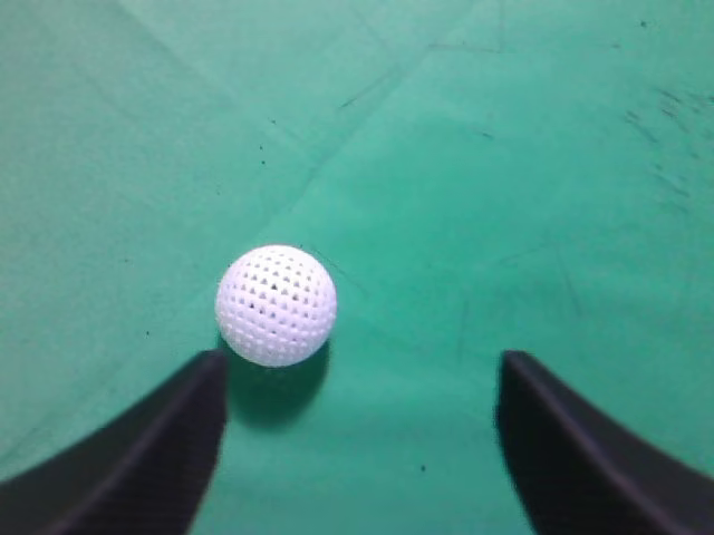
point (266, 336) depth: 16.8 centimetres
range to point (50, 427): 19.2 centimetres
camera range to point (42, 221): 20.1 centimetres
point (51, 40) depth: 21.2 centimetres
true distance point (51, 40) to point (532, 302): 21.2 centimetres
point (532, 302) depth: 21.8 centimetres
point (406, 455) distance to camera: 20.4 centimetres
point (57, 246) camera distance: 20.1 centimetres
